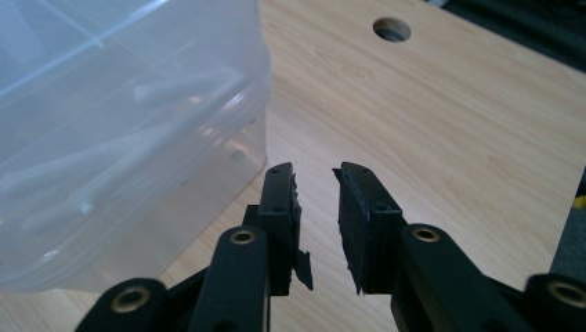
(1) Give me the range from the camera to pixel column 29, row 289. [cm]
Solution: Depth: 13.0 centimetres.
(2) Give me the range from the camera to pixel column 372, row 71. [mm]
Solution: The camera is 348 millimetres from pixel column 372, row 71.
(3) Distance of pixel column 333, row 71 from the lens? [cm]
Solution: About 34.5 centimetres from the camera.
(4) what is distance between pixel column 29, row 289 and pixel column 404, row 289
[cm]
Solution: 15.5 centimetres or so.
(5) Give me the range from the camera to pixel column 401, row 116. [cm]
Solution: I'd estimate 31.6 centimetres.
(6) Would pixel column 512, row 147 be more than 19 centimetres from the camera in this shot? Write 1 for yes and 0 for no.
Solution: 1
